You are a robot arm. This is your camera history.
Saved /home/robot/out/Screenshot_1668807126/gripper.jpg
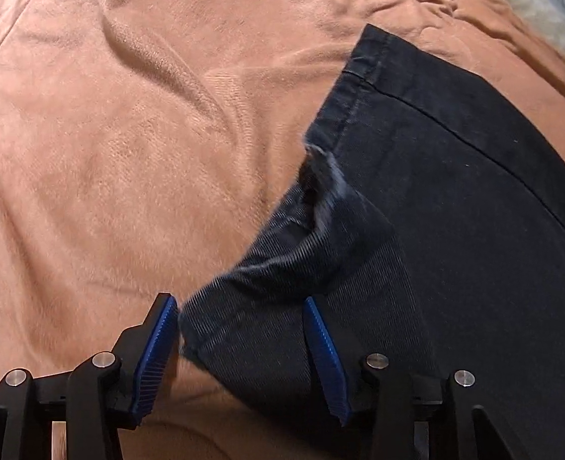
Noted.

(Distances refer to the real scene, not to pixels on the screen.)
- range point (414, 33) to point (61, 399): 325 mm.
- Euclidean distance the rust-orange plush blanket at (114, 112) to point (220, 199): 85 mm.
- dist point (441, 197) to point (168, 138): 145 mm.
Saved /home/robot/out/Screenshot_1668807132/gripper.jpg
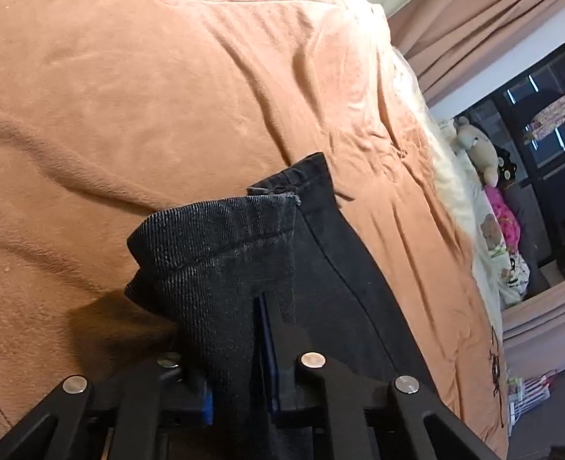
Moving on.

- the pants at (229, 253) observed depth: 100 mm.
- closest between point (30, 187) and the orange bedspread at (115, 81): Point (30, 187).
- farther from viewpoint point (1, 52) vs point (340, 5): Point (340, 5).
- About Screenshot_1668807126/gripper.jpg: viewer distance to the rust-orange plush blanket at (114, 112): 148 mm.
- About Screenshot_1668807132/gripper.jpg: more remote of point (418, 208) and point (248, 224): Point (418, 208).
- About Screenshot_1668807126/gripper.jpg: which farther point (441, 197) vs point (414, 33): Point (414, 33).
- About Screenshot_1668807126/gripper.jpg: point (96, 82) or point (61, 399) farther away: Point (96, 82).
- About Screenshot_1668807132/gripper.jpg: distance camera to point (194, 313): 86 mm.
